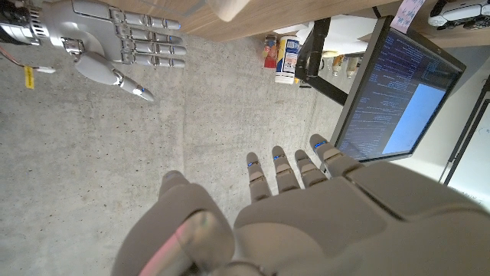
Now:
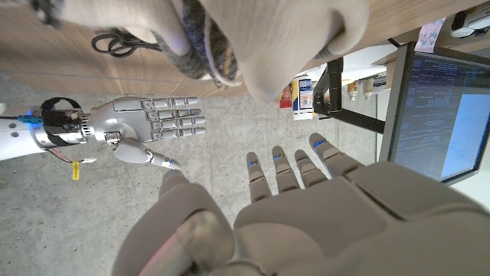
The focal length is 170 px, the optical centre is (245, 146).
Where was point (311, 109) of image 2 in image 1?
[293, 73]
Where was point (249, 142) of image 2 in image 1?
[227, 97]
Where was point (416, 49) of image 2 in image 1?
[392, 25]
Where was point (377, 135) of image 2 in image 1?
hidden
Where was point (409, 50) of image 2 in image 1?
[386, 24]
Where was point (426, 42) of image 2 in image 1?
[403, 20]
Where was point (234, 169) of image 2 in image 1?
[209, 121]
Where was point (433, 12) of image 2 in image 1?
out of view
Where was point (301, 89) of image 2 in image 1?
[287, 50]
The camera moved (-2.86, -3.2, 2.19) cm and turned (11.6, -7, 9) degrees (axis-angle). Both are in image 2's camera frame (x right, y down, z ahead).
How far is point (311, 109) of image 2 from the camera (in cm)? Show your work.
Same point in image 1: (293, 73)
Lens distortion: small, but non-square pixels can throw off triangulation
Estimated depth ≈ 90.9 cm
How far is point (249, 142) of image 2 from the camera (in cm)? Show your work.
Same point in image 1: (227, 97)
Lens distortion: small
Corrected for the turn = (227, 97) rotated by (-11.6, 7, -9) degrees = (244, 134)
Shift in y = 134 - 142 = -8 px, too small to triangulate
Estimated depth ≈ 101.2 cm
